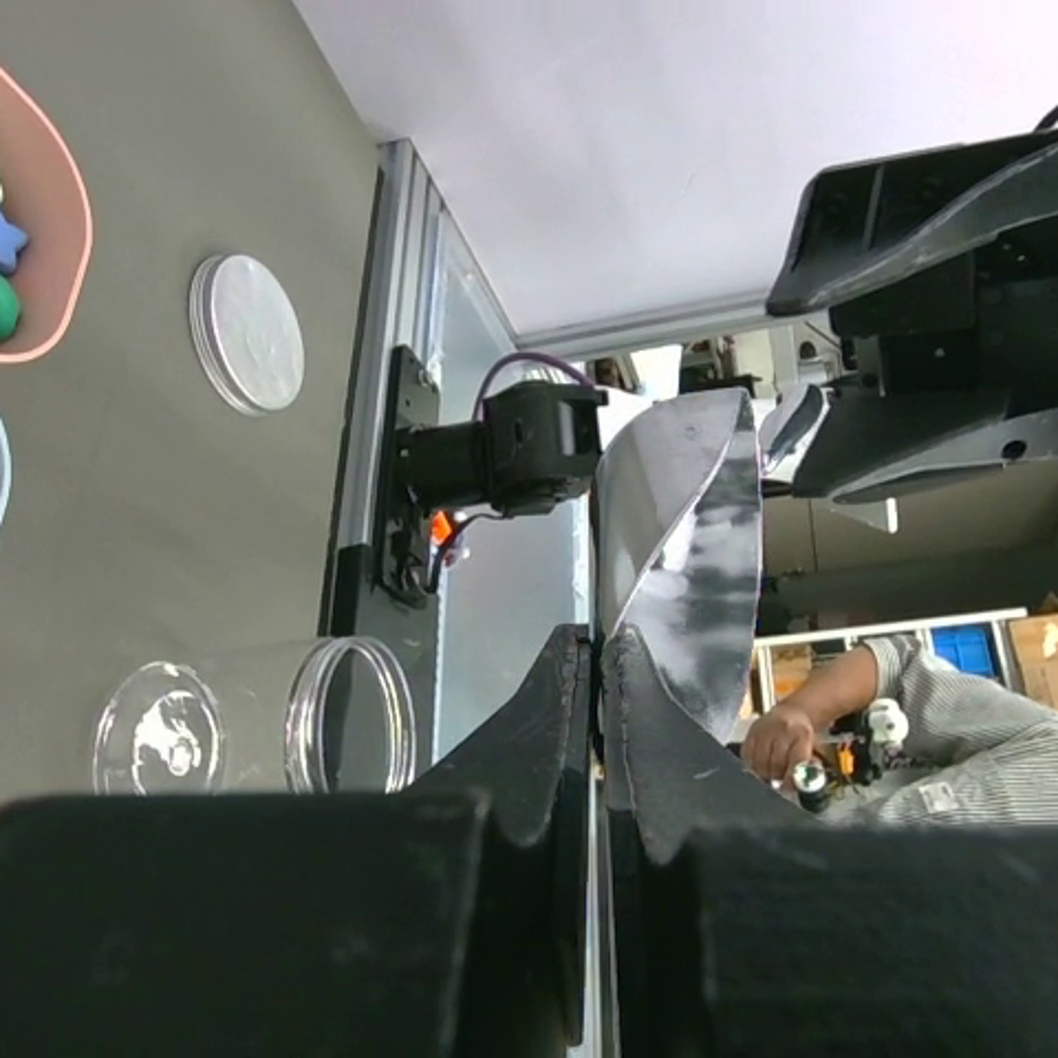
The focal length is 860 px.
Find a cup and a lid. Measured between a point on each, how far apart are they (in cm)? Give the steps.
Cup: pixel (250, 717), depth ≈ 35.3 cm
Lid: pixel (245, 329), depth ≈ 46.1 cm
Difference in the image plane ≈ 19.1 cm
Depth difference = 46.1 - 35.3 = 10.8 cm
Distance = √(difference in the image plane² + depth difference²) = √(19.1² + 10.8²) = 21.9 cm
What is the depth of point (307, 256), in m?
0.553
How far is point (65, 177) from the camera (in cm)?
30.6
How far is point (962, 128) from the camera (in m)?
0.740
